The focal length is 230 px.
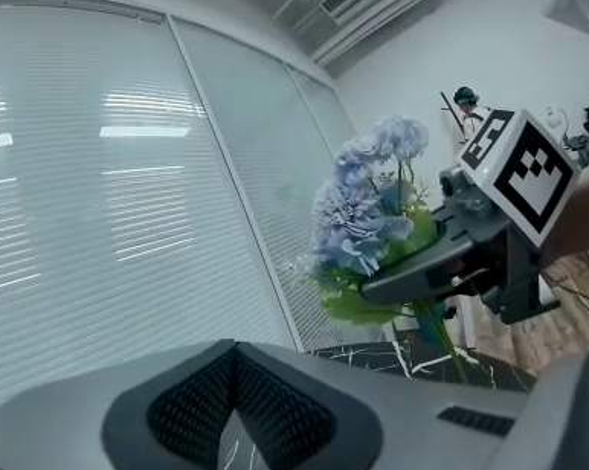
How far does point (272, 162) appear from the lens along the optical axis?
1.10m

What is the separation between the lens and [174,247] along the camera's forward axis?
0.60 metres

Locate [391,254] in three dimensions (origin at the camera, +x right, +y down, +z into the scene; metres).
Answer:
(0.082, 0.016, 0.195)

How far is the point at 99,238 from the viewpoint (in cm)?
43.5

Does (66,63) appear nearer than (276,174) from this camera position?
Yes

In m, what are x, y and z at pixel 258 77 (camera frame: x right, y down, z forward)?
(-0.184, -1.014, 1.297)

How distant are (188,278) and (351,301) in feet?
1.77

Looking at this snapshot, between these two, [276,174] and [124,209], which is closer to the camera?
[124,209]

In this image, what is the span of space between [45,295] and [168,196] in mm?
438

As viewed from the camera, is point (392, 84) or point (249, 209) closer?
point (249, 209)

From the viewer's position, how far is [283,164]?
1.17 m

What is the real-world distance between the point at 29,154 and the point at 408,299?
0.78 meters

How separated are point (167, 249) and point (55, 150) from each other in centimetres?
42.0

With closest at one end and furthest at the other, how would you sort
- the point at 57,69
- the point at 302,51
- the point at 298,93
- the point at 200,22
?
the point at 57,69 < the point at 200,22 < the point at 298,93 < the point at 302,51

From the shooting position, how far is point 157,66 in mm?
705

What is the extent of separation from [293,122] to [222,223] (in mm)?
992

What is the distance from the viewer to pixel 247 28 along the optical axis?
4.835ft

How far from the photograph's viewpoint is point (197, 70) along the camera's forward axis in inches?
34.65

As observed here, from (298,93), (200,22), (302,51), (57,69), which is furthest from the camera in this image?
(302,51)

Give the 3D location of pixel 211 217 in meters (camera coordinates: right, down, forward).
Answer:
(-0.276, -0.060, 0.733)

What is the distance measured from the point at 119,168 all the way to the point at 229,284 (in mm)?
500

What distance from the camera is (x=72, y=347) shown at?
0.33 metres

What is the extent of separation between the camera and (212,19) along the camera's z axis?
1141 mm
